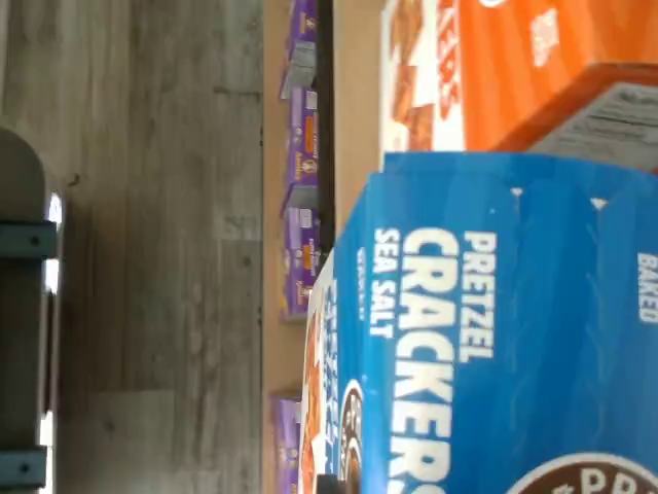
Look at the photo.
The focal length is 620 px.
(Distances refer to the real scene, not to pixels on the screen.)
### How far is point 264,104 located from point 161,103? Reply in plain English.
The real-world distance between point 264,104 and point 161,103 is approximately 182 millimeters.

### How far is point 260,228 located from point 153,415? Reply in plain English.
The real-world distance between point 260,228 and point 153,415 is approximately 344 millimeters.

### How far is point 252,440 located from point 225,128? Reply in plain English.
The real-world distance between point 252,440 and point 225,128 is approximately 527 millimeters.

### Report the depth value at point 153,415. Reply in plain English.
The photo places point 153,415 at a depth of 977 millimeters.

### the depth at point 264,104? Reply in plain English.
The camera sees point 264,104 at a depth of 1037 millimeters.

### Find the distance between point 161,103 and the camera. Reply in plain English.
Point 161,103 appears at a camera distance of 1066 millimeters.

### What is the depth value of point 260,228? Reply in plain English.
From the lens, point 260,228 is about 1057 millimeters away.

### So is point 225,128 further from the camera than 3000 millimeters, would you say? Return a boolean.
false

